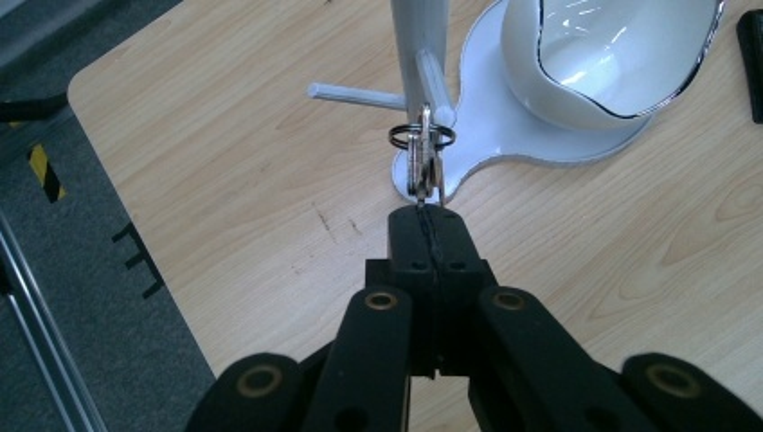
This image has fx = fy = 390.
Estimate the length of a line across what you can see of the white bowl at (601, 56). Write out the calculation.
Real size ≈ 12.5 cm
Edge pixels: (506, 64), (699, 64)
Apparent size = 699 - 506 = 193 px
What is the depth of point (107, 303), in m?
1.002
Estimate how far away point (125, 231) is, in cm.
102.0
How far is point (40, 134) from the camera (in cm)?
111.7
